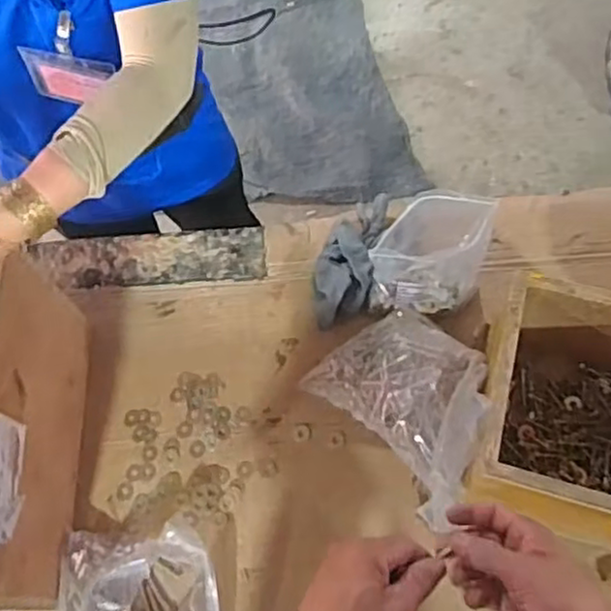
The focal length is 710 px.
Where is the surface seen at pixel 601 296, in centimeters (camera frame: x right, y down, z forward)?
(28.8, -1.0, 68.2)

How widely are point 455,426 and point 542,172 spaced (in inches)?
50.47

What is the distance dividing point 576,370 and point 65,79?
0.651 meters

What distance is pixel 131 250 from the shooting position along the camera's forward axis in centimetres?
93.9

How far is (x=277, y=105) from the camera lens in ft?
6.095

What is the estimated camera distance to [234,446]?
0.825 meters

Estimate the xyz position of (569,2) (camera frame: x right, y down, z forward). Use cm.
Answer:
(79.0, -90.4, 201.4)

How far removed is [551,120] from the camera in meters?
1.799

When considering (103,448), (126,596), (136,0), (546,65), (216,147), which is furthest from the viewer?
(546,65)

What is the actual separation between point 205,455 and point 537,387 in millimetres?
383

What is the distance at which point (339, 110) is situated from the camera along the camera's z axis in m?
1.838

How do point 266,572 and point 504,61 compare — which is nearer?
point 266,572

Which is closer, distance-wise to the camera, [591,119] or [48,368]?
[48,368]

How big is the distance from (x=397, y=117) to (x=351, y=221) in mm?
1042

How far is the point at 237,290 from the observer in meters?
0.900

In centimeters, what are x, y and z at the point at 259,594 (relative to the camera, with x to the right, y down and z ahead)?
(-4.6, 29.6, 76.8)

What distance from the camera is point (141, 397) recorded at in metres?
0.853

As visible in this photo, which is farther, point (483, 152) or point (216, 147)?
point (483, 152)

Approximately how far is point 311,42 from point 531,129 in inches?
25.97

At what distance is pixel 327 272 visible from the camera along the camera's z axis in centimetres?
85.4

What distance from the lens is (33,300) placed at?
2.384 ft

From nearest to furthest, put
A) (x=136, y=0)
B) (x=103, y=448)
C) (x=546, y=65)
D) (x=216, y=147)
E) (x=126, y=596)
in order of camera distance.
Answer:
1. (x=136, y=0)
2. (x=126, y=596)
3. (x=103, y=448)
4. (x=216, y=147)
5. (x=546, y=65)

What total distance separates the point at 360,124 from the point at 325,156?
125mm
